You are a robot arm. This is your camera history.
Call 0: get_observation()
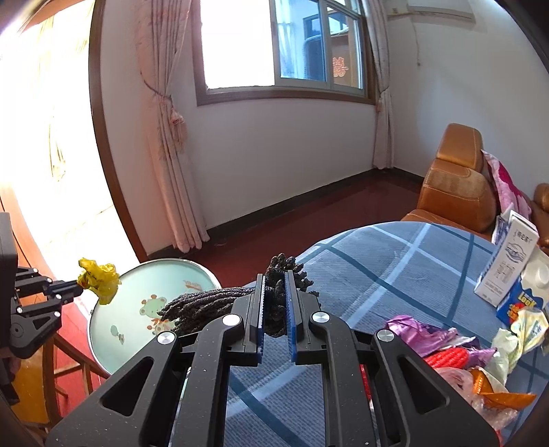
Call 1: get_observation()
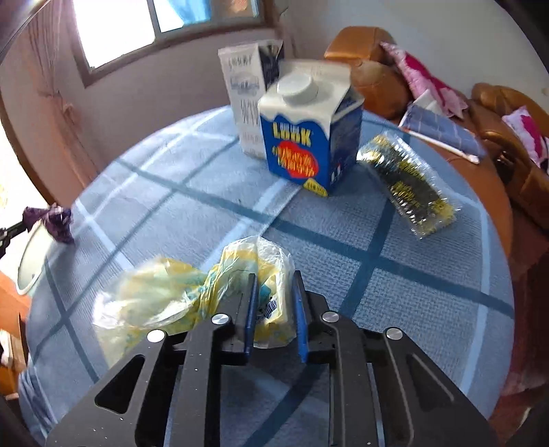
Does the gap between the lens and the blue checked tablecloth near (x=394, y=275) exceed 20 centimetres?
No
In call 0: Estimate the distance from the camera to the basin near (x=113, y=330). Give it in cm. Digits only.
24.5
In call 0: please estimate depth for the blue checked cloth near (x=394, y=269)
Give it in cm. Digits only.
26.1
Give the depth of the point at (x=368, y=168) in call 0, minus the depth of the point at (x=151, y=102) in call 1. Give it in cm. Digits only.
114.3
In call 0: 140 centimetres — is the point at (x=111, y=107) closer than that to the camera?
Yes
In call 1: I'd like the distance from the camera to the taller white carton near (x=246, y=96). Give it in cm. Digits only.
18.4
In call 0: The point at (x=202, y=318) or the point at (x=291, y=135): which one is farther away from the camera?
point at (x=291, y=135)
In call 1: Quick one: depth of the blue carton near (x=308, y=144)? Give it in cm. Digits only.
16.3
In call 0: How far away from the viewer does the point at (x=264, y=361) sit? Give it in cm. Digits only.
16.9
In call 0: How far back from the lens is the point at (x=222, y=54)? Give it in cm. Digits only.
92.3
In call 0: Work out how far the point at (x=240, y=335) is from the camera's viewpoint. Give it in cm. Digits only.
6.9
